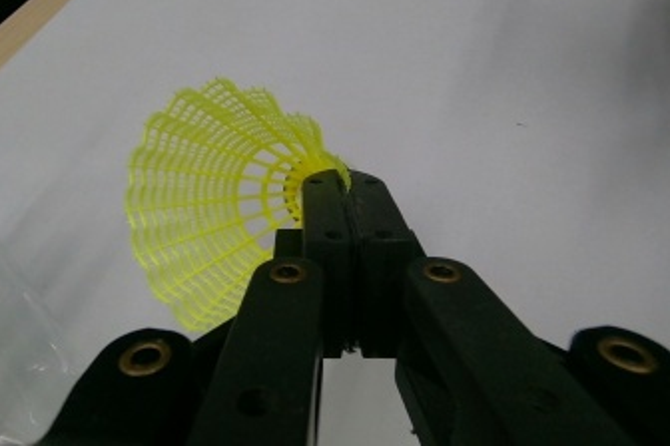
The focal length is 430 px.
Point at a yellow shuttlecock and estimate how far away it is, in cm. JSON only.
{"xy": [228, 154], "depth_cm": 15.3}
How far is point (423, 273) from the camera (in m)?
0.074
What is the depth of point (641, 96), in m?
0.237
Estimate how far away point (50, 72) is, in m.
0.328
